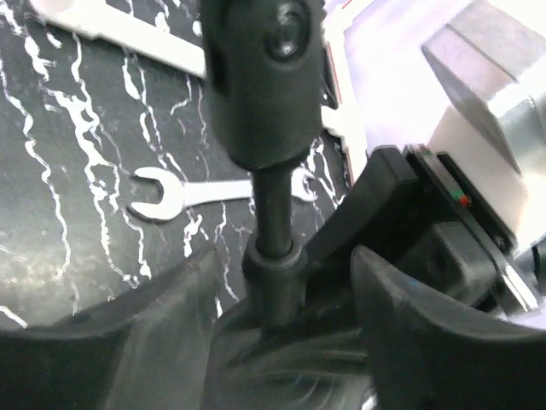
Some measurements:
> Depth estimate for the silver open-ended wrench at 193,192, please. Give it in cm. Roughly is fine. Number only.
34
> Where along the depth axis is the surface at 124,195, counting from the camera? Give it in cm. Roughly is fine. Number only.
30
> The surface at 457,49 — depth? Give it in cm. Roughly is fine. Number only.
11
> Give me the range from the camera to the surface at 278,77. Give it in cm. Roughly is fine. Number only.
7
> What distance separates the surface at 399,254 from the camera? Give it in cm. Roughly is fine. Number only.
15
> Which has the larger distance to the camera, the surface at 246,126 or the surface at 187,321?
surface at 187,321
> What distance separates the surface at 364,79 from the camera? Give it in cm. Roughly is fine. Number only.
59
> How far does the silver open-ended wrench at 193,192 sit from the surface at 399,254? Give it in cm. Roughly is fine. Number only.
23
